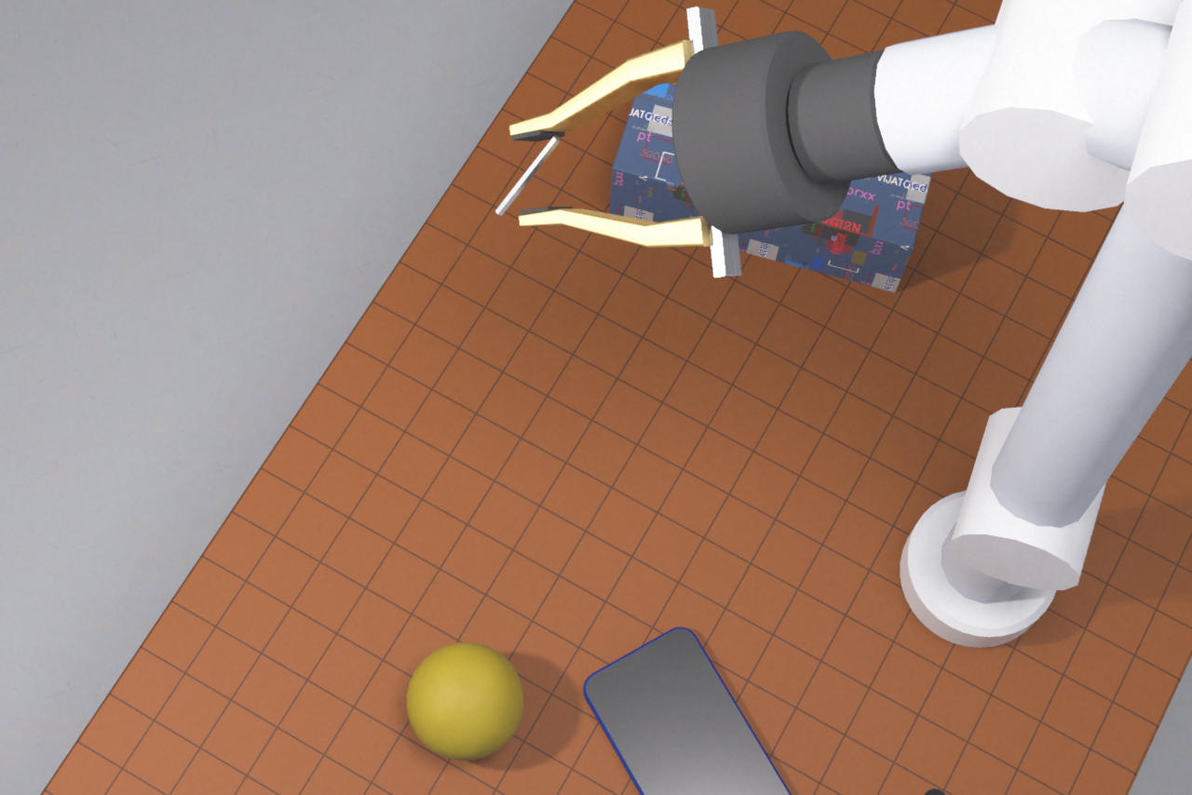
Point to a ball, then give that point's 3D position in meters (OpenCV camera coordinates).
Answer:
(465, 701), at (-0.072, 0.168, 1.033)

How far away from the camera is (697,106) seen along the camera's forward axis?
0.76 metres

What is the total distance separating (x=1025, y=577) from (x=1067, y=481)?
120 millimetres

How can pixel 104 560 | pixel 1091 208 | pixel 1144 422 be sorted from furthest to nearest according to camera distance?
pixel 104 560 > pixel 1144 422 > pixel 1091 208

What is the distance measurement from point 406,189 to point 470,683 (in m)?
0.95

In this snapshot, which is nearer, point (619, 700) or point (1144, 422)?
point (1144, 422)

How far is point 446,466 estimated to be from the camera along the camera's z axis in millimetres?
1151

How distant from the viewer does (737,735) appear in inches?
42.82

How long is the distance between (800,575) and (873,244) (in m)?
0.21

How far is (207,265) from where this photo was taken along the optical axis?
6.114 feet

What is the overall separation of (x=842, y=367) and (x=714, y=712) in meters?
0.24

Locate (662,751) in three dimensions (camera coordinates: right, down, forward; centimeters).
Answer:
(3.9, 20.5, 108.3)

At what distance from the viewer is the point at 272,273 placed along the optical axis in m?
1.86

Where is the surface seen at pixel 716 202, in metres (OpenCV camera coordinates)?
(0.049, -0.080, 0.767)

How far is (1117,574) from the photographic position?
1135mm

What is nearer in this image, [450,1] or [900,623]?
[900,623]

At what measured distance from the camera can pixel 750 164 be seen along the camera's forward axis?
29.42 inches

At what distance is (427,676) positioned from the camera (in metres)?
1.04
